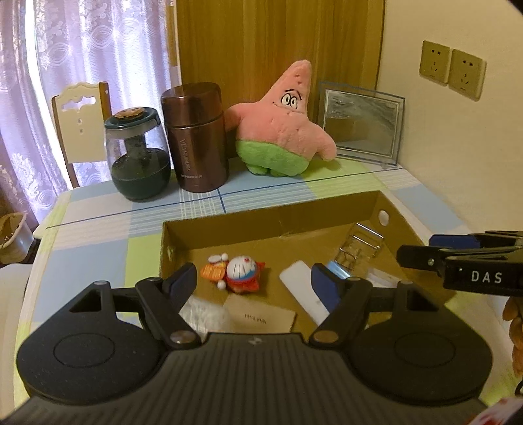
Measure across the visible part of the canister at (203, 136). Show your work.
Physical size: about 10.8 cm
Edges: (167, 141), (226, 134)
Size in the image = sqrt((226 - 167)^2 + (141 - 134)^2) = 59 px
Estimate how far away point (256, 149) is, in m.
0.443
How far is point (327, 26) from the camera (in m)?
0.415
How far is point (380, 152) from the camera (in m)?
0.521
